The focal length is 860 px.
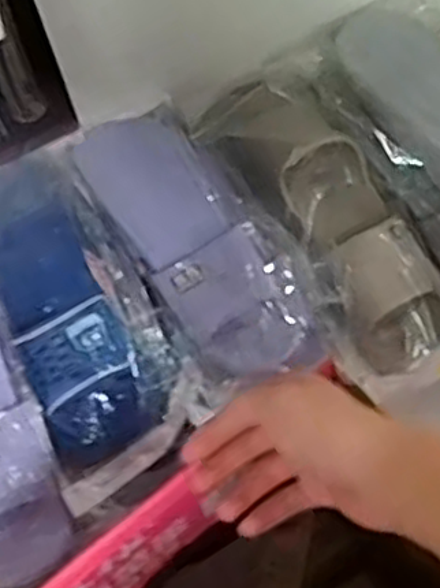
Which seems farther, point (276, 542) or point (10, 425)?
point (276, 542)

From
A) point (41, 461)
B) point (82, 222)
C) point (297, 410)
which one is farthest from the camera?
point (82, 222)

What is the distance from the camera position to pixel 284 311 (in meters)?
0.859

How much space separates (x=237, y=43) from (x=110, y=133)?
17.6 centimetres

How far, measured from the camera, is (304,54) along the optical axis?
3.152 feet

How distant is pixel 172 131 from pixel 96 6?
149 millimetres

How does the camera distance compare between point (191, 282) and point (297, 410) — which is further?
point (191, 282)

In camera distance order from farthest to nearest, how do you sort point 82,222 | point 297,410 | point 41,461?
point 82,222
point 41,461
point 297,410

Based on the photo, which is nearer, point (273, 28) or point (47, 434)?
point (47, 434)

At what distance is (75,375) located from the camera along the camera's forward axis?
0.803m

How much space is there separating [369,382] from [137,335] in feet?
0.790

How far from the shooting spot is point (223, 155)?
949 millimetres

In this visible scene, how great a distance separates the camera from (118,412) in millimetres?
806

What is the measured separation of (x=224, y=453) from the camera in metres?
0.512

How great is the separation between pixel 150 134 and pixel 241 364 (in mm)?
260

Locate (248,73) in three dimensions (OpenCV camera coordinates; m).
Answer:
(0.032, -0.255, 0.976)

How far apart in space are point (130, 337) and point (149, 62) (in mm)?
308

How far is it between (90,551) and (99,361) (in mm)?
260

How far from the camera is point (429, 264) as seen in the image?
89.0cm

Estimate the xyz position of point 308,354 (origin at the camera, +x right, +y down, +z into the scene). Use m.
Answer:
(0.089, 0.061, 0.872)

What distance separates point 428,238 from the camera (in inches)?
35.85

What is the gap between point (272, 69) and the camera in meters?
0.969

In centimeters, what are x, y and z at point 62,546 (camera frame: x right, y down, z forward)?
(-13.7, 21.9, 78.9)
